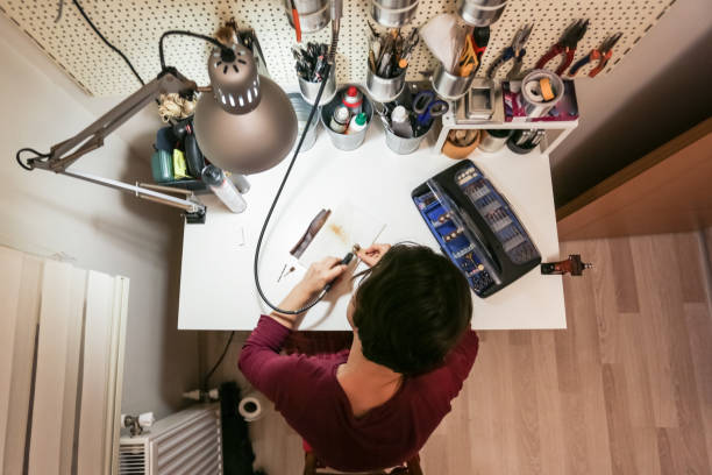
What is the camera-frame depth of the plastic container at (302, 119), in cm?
108.3
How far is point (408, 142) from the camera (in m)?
1.089
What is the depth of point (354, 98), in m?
1.024
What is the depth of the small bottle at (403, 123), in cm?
104.2
